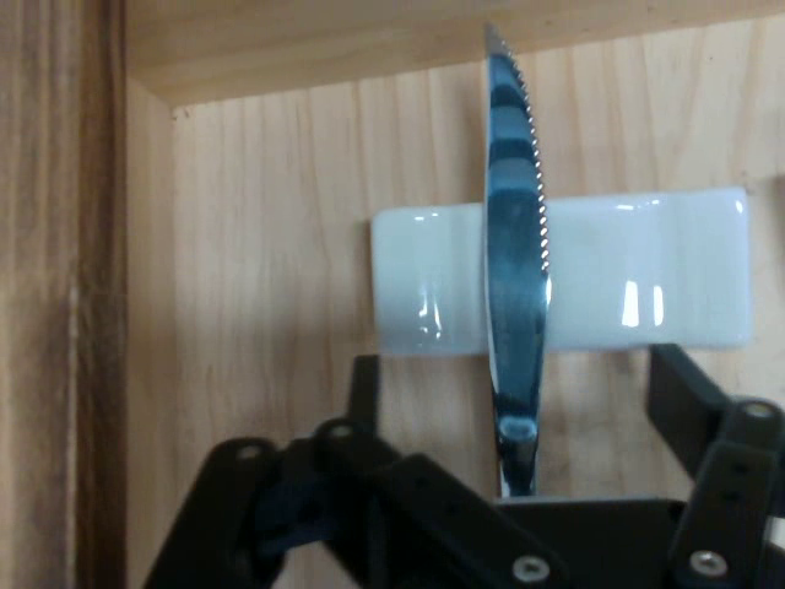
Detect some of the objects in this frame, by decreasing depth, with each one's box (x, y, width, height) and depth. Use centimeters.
1. wooden tray: [0, 0, 785, 588], 25.2 cm
2. silver serrated knife: [484, 25, 66, 471], 20.0 cm

